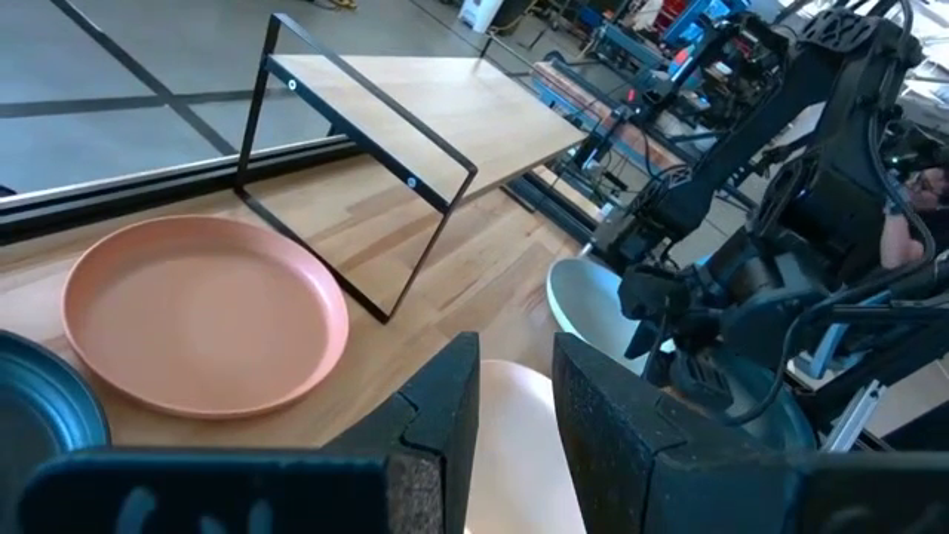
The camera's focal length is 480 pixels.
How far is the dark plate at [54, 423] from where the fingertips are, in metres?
Something like 0.284 metres.
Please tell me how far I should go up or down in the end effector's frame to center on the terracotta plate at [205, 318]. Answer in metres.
It's 0.100 metres down.
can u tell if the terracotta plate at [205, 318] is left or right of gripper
From what I can see, left.
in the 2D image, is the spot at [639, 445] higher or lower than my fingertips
In the 2D image, the spot at [639, 445] appears lower than the fingertips.
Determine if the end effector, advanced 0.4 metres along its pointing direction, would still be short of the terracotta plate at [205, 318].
No
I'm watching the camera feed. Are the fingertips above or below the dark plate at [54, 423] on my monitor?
In the picture, the fingertips are above the dark plate at [54, 423].
